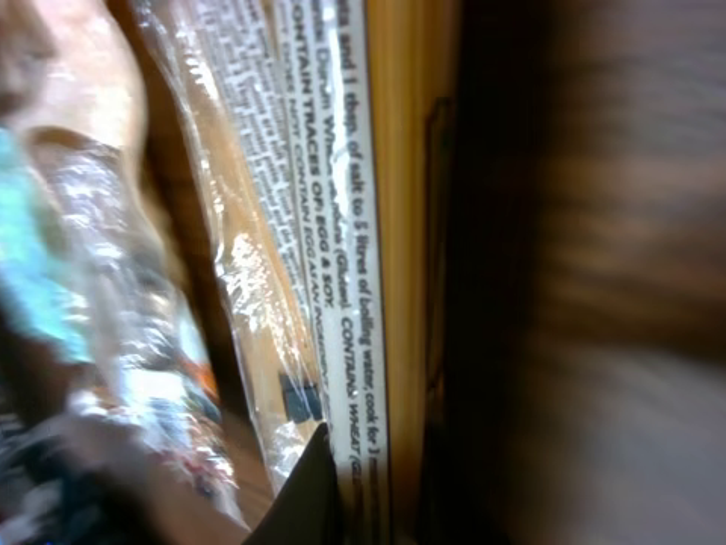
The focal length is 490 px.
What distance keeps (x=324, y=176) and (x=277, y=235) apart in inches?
3.36

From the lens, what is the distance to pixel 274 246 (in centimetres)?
14.6

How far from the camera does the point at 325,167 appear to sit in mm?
61

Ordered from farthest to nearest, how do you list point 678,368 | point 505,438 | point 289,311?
point 289,311 → point 505,438 → point 678,368

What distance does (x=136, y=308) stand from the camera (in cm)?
18.9

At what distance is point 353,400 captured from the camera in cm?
6.8

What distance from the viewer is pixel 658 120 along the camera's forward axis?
0.07m

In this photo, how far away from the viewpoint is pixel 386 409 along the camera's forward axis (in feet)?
0.22

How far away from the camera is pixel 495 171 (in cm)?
9.2

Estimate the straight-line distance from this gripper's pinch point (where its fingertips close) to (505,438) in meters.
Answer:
0.04

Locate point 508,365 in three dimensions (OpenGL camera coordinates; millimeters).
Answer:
(33, -21, -108)

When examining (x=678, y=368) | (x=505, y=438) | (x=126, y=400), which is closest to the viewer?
(x=678, y=368)

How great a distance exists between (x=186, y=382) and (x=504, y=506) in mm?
120

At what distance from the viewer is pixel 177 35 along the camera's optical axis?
0.446 feet

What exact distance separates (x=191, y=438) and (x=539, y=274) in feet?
0.50

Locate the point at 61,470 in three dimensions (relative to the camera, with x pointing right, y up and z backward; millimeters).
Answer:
(-340, -223, -563)

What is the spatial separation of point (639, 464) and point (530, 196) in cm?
5.8

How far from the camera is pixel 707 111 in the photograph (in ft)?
0.22

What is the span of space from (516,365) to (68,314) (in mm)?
258

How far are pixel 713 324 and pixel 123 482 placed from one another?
0.54m

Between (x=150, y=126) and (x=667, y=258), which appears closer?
(x=667, y=258)

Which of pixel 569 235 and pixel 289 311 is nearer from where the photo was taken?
pixel 569 235

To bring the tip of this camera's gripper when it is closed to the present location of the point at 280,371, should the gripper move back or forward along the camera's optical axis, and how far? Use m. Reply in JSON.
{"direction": "forward", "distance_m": 0.067}

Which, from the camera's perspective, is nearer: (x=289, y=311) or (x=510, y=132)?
(x=510, y=132)

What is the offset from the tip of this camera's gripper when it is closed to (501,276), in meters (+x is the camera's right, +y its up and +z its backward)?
(0.025, 0.034, -0.006)

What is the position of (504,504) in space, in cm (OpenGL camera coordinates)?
(3.7, -6.1, -12.7)

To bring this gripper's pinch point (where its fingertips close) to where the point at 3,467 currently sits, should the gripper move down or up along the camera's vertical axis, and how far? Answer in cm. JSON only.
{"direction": "down", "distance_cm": 17.3}
